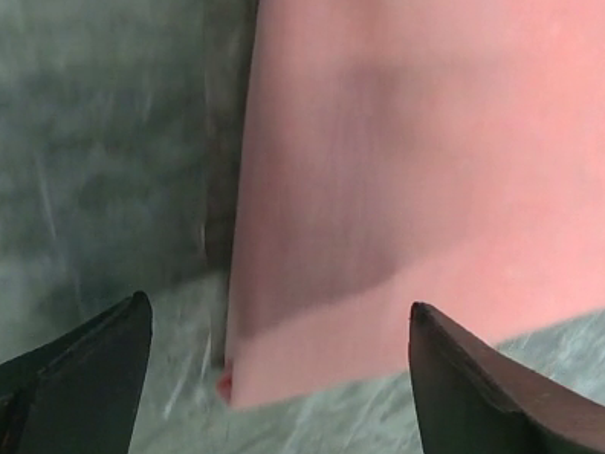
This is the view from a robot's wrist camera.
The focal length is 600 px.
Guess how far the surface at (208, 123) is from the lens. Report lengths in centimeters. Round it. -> 14
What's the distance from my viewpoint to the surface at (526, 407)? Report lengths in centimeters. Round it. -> 8
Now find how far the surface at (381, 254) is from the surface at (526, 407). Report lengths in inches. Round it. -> 3
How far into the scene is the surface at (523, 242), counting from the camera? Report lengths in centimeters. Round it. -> 19
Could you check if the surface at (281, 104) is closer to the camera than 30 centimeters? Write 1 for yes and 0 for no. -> 1
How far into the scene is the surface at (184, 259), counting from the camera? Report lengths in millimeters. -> 157
